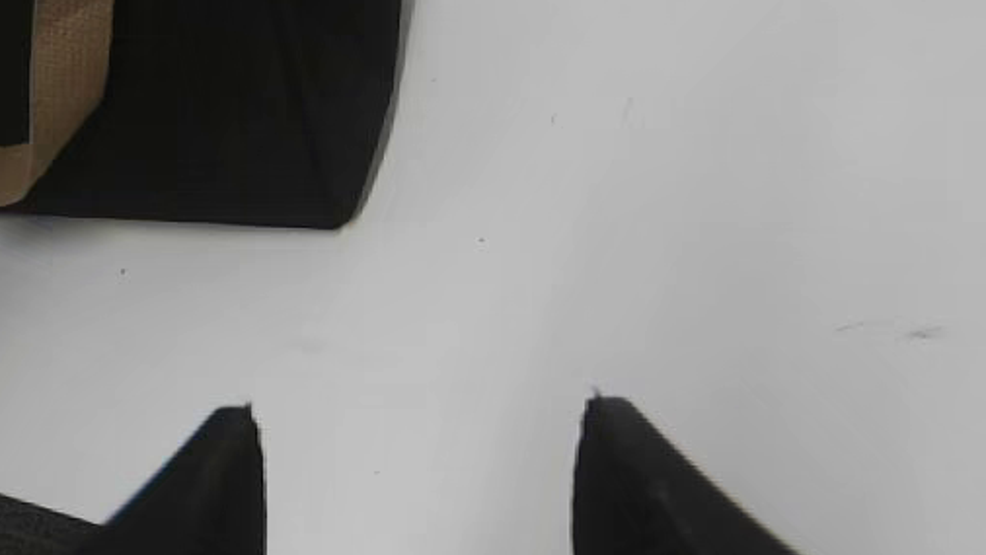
Prompt: Give the straight-line distance between the bag at (x=213, y=41) and the tool tip. I need it in centimetres.
Response: 24.3 cm.

